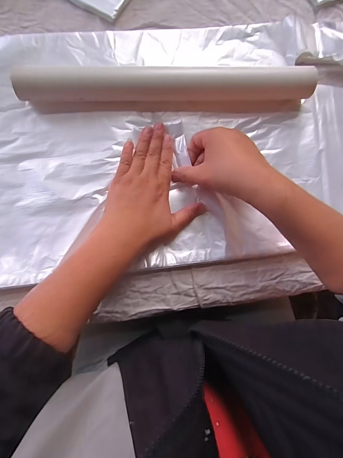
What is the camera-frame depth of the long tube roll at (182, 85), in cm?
34.1
